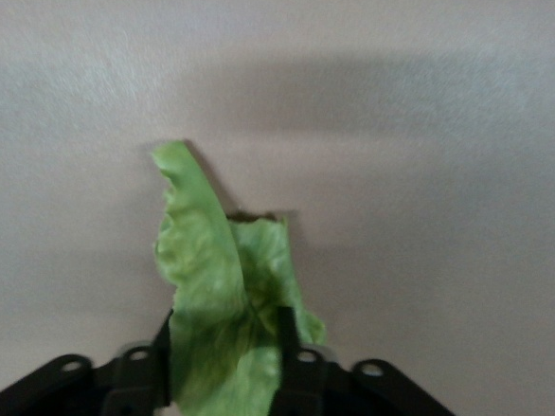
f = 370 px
side shift to align with the wrinkled green lettuce leaf located at <219, 298>:
0.004 m to the left.
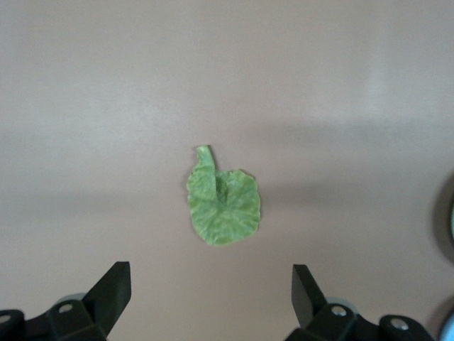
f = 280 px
side shift to align with the lettuce located at <223, 207>:
0.001 m to the right.
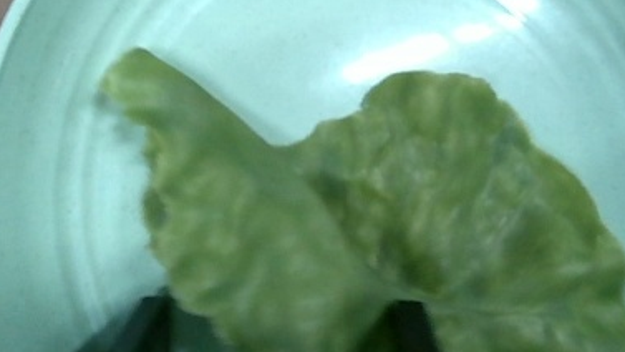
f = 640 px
side shift to align with the leaf located at <367, 216>:
0.021 m to the right.
